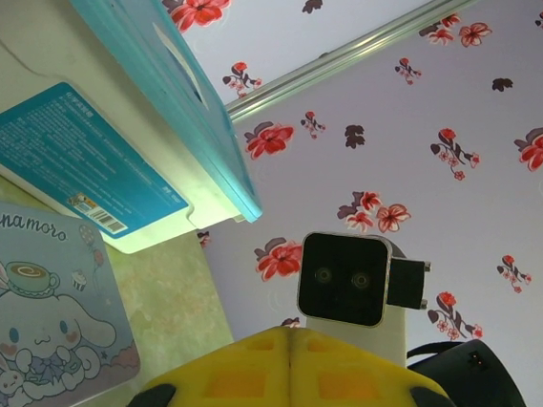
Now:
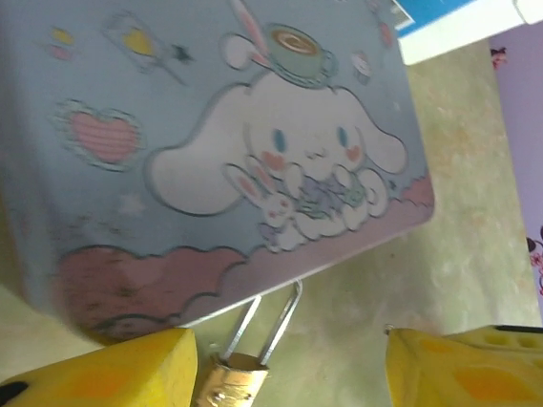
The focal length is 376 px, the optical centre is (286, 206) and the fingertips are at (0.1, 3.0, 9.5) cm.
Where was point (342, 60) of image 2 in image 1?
[63, 277]
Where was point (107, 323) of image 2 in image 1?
out of view
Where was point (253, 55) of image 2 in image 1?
out of view
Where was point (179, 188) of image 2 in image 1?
out of view
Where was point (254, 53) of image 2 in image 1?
out of view
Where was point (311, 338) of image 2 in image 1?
out of view
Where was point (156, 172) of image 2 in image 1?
out of view
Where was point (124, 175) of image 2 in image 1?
out of view
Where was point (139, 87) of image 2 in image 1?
out of view
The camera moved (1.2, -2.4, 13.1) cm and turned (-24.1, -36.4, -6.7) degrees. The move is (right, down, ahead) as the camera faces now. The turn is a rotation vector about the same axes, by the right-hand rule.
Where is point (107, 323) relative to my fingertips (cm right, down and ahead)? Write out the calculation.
Match in image 1: out of view, so can't triangulate
Depth ≈ 8.2 cm
Right of the camera = (x − centre x) × depth / focal length = (107 − 286) × 8.2 / 376 = -3.9 cm
Down from the camera = (y − centre y) × depth / focal length = (323 − 206) × 8.2 / 376 = 2.6 cm
From the fingertips = (right, down, depth) − fingertips = (-3.9, 2.6, 8.2) − (0.1, 3.0, 9.5) = (-4.0, -0.4, -1.3) cm
Is that point where the fingertips would close? maybe
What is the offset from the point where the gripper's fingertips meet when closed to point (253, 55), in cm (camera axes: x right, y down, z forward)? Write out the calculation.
Match in image 1: out of view, so can't triangulate
Depth ≈ 12.4 cm
Right of the camera = (x − centre x) × depth / focal length = (253 − 286) × 12.4 / 376 = -1.1 cm
Down from the camera = (y − centre y) × depth / focal length = (55 − 206) × 12.4 / 376 = -5.0 cm
From the fingertips = (right, down, depth) − fingertips = (-1.1, -5.0, 12.4) − (0.1, 3.0, 9.5) = (-1.2, -8.0, 2.9) cm
Is that point where the fingertips would close? no
